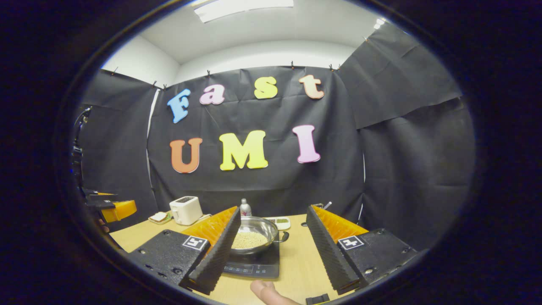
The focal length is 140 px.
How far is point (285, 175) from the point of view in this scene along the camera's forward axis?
0.939 meters

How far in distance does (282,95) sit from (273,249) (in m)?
1.180

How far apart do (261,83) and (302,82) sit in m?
0.374

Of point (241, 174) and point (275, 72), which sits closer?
point (241, 174)

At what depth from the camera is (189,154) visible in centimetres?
97.3

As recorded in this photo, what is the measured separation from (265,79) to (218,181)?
1.081 m

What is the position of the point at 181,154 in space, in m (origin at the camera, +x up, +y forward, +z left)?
(0.015, 0.968, 0.773)

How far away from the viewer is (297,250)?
15.71 inches

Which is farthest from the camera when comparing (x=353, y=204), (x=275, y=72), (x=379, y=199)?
(x=275, y=72)

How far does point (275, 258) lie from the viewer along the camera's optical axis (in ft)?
1.148

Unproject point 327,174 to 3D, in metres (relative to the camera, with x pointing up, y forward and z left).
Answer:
(-0.149, 0.912, -0.391)

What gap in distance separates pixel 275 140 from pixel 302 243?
777 millimetres

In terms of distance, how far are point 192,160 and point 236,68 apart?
1147 mm

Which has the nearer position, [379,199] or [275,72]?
[379,199]

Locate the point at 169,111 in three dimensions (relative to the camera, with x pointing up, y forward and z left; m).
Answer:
(0.503, 0.999, 1.030)

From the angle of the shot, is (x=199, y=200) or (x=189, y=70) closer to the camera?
(x=199, y=200)

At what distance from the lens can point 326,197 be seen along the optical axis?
890mm

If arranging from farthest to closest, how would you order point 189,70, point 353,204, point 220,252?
point 189,70 → point 353,204 → point 220,252

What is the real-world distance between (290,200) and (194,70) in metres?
2.397

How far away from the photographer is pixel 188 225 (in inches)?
23.91

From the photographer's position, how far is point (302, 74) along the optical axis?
106.5 centimetres

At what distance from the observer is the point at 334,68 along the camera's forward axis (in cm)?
103.8

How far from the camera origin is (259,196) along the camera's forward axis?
3.070ft
